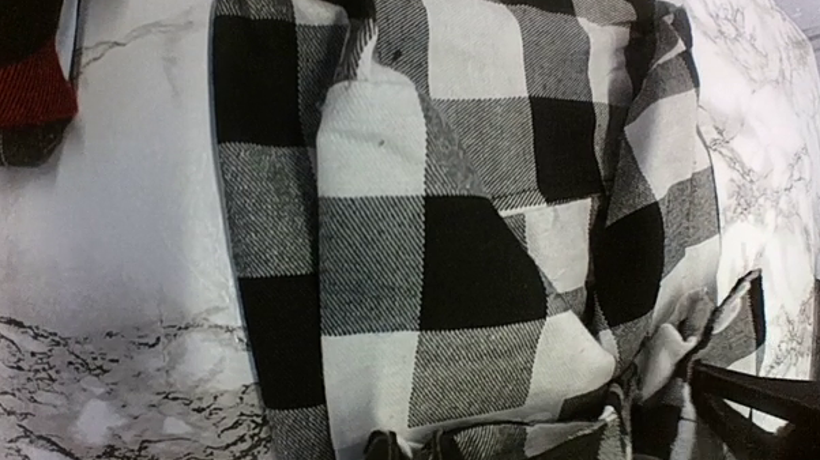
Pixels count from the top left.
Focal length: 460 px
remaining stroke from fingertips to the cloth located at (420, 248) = 4.0 cm
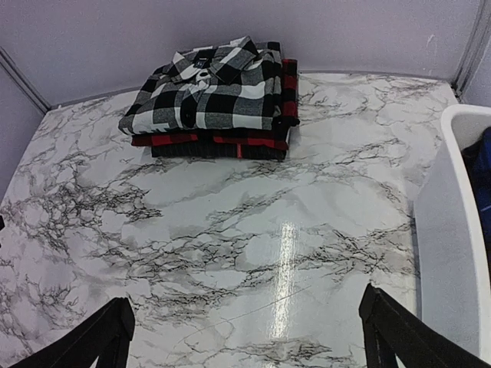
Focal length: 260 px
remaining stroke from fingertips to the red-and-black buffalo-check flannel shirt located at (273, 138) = 29.5 cm
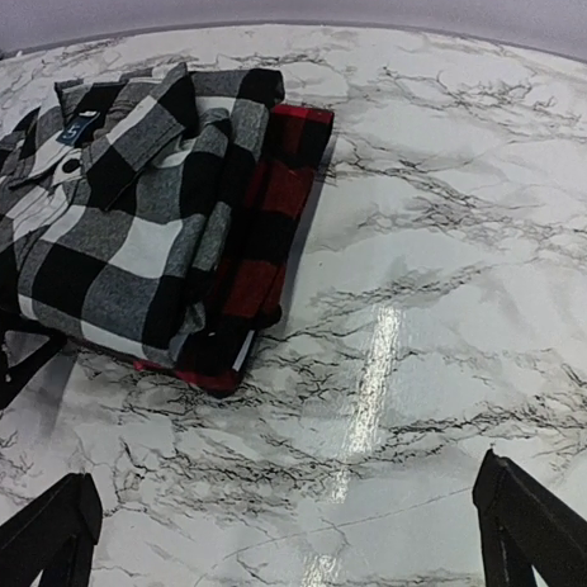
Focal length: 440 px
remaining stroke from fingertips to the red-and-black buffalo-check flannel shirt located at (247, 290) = 17.4 cm
